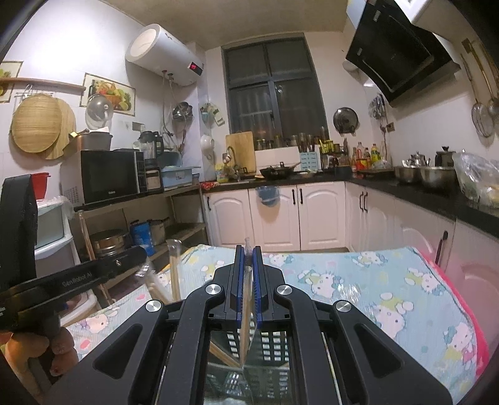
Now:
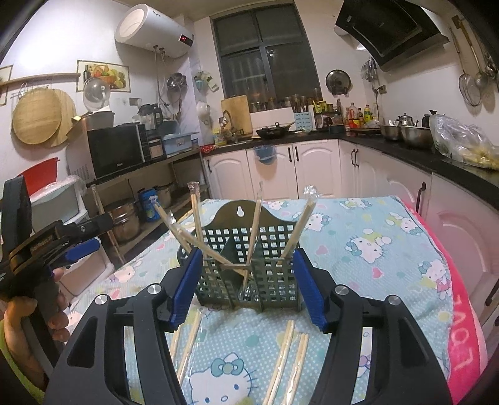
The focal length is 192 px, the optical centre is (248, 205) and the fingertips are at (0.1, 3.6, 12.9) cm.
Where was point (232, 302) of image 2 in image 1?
[217, 391]
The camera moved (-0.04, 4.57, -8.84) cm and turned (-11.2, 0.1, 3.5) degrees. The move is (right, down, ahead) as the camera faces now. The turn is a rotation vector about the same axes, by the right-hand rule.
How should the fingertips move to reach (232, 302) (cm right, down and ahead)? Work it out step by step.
In image 1: (217, 391)
Lens distortion: too large to triangulate
Depth by eye ≈ 28.5 cm
Right of the camera ≈ -2.5 cm
Down from the camera ≈ 16.1 cm
Offset = (right, down, depth) − fingertips = (-2.5, 16.1, 28.5) − (0.1, 3.6, 12.9) = (-2.6, 12.5, 15.6) cm
Between the fingers? no
